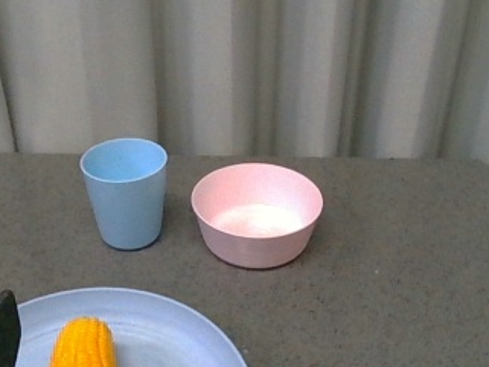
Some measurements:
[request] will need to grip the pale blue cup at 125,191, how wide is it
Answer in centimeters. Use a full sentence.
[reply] The breadth of the pale blue cup at 125,191 is about 6.7 cm.
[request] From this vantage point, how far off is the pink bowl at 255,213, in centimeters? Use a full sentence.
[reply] The z-distance from the camera to the pink bowl at 255,213 is 60.8 cm.
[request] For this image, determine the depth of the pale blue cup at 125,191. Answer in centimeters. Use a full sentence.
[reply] Looking through the camera, the pale blue cup at 125,191 is about 51.8 cm away.
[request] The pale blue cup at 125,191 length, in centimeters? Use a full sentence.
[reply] In real life, the pale blue cup at 125,191 is about 10.6 cm long.
